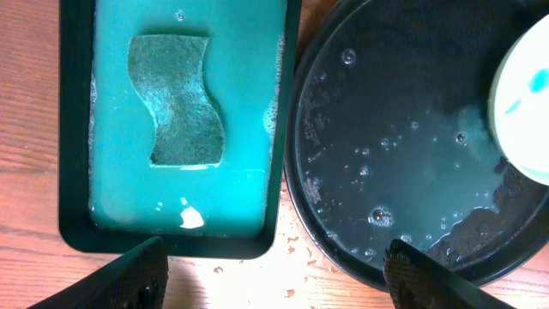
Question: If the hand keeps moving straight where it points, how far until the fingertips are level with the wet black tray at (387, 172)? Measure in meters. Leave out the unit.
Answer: 0.19

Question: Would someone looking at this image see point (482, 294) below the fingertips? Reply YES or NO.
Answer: YES

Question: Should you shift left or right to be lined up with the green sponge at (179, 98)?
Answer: left

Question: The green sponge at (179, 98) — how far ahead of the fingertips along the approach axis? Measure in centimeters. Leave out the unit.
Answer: 18

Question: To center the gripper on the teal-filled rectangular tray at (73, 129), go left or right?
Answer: left

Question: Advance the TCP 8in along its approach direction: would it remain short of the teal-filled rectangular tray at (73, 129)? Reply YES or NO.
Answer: NO

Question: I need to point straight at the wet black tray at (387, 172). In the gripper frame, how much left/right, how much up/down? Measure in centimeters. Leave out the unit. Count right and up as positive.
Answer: 12, -8

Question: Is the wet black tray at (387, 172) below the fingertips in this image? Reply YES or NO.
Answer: NO

